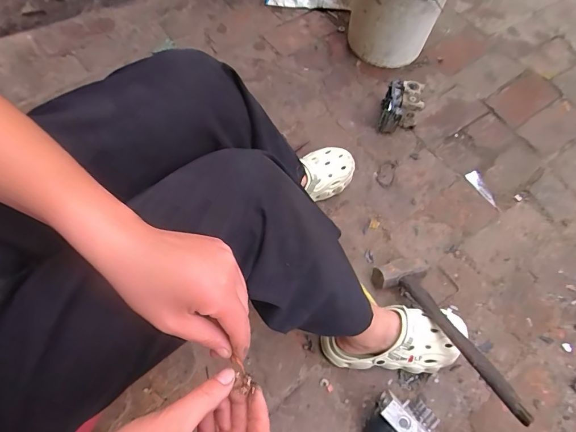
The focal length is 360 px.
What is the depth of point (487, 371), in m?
0.610
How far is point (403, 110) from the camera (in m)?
0.870
